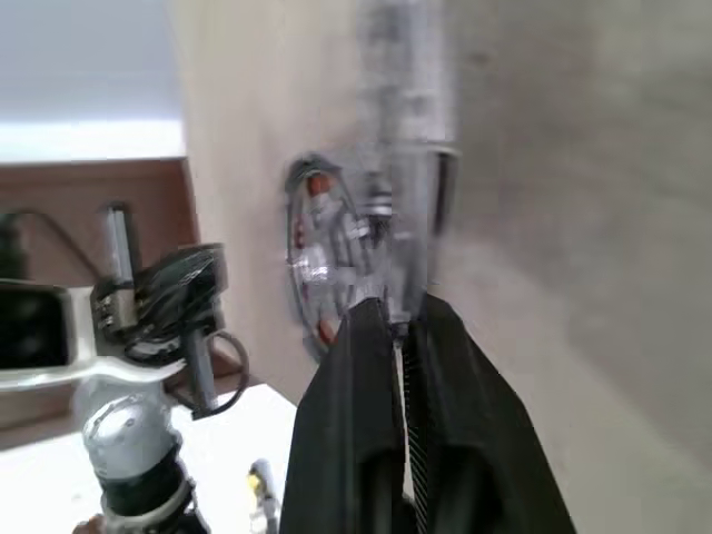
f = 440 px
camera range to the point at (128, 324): 8.7 in
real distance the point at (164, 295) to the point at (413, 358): 6.6 in
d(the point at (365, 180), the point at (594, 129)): 2.1 in
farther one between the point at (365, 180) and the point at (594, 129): the point at (365, 180)
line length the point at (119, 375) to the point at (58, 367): 1.1 in
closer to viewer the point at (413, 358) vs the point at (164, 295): the point at (413, 358)
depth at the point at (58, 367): 8.1 in
